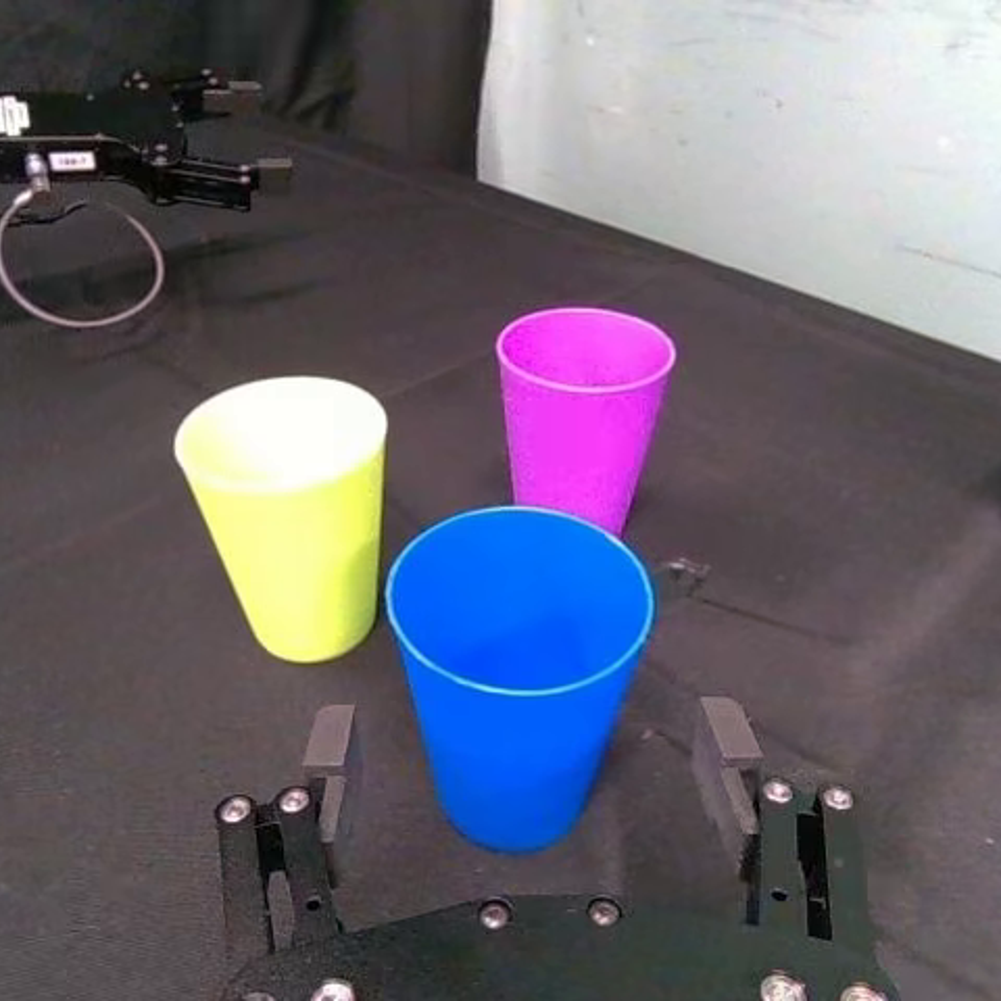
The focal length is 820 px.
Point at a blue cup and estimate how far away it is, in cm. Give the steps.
Location: (520, 605)
Edges: (443, 806), (554, 511)
Size in the image = √((554 − 443)² + (806 − 511)²) = 315 px
Physical size ≈ 8.7 cm
Depth = focal length × physical size ÷ size in the image = 820 × 8.7 ÷ 315 = 22.6 cm
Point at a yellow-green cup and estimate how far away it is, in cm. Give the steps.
Location: (280, 457)
Edges: (268, 650), (284, 379)
Size in the image = √((284 − 268)² + (650 − 379)²) = 271 px
Physical size ≈ 9.2 cm
Depth = focal length × physical size ÷ size in the image = 820 × 9.2 ÷ 271 = 27.8 cm
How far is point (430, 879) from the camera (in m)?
0.223
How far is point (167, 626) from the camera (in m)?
0.297
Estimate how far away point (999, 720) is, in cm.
26.6
